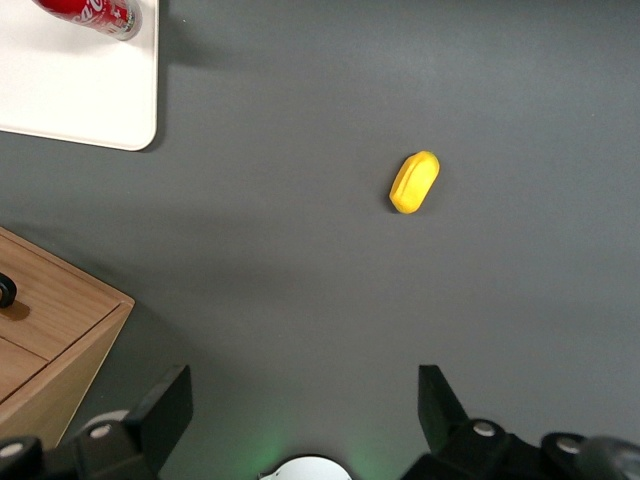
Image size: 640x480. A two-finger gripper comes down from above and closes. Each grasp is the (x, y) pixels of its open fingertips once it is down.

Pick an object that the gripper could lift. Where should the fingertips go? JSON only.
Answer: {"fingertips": [[393, 208], [433, 150]]}

